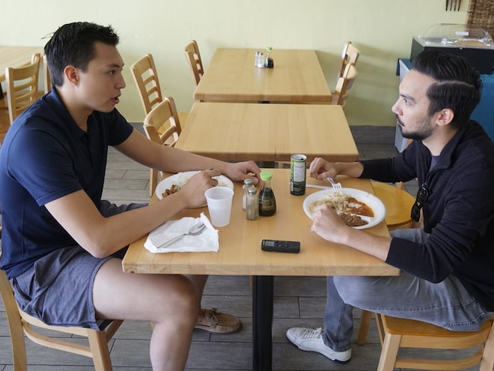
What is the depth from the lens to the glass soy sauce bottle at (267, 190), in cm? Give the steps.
Edge pixels: (267, 170), (267, 216)
Actual span parallel to the image plane ≈ 13.6 cm
Apparent span = 216 − 170 = 46 px
Focal length ≈ 460 px
Depth = focal length × actual span / apparent span = 460 × 13.6 / 46 = 136.0 cm
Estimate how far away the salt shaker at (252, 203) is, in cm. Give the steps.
Edge pixels: (252, 186), (252, 220)
Actual span parallel to the image plane ≈ 9.8 cm
Apparent span = 220 − 186 = 34 px
Depth = focal length × actual span / apparent span = 460 × 9.8 / 34 = 132.6 cm
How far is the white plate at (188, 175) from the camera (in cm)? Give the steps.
Edge pixels: (154, 192), (232, 182)
Actual span parallel to the image plane ≈ 26.1 cm
Apparent span = √((232 − 154)² + (192 − 182)²) = 79 px
Depth = focal length × actual span / apparent span = 460 × 26.1 / 79 = 152.0 cm
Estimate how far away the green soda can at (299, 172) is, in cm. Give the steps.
Edge pixels: (298, 154), (297, 195)
Actual span parallel to the image plane ≈ 13.3 cm
Apparent span = √((298 − 297)² + (195 − 154)²) = 41 px
Depth = focal length × actual span / apparent span = 460 × 13.3 / 41 = 149.2 cm
